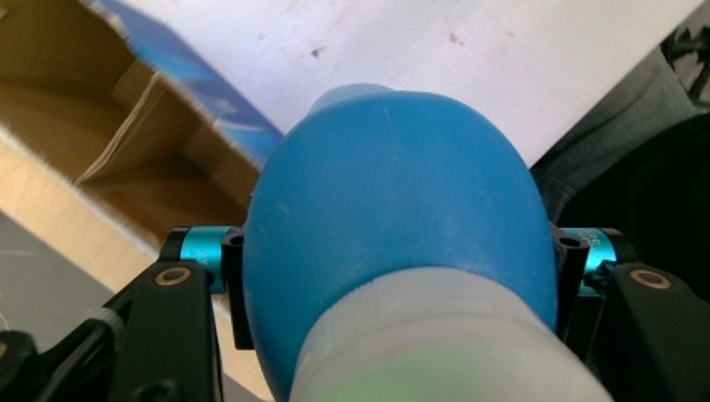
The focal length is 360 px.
the box at (126, 141) vs the spot at pixel (295, 29) nearer camera: the box at (126, 141)
the spot at pixel (158, 317) vs the spot at pixel (452, 30) nearer camera: the spot at pixel (158, 317)
the spot at pixel (168, 277) vs the spot at pixel (213, 29) nearer camera: the spot at pixel (168, 277)
the spot at pixel (452, 30) ↔ the box at (126, 141) distance: 317 mm
the spot at pixel (665, 185) z-depth: 434 mm
the spot at pixel (623, 163) z distance from camera: 479 mm
